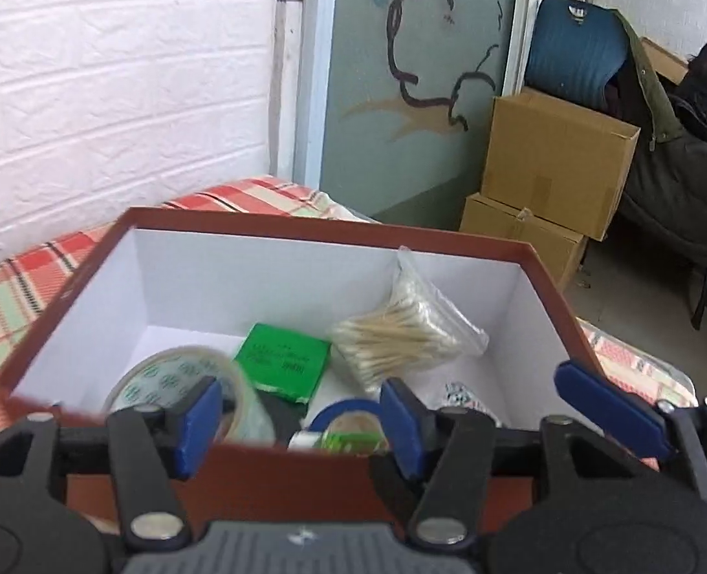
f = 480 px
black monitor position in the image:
Not found.
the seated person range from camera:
Not visible.
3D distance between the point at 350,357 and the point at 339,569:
259 millimeters.
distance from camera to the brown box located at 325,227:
310 millimeters.
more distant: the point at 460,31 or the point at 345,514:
The point at 460,31.
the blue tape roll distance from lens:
278 millimeters.
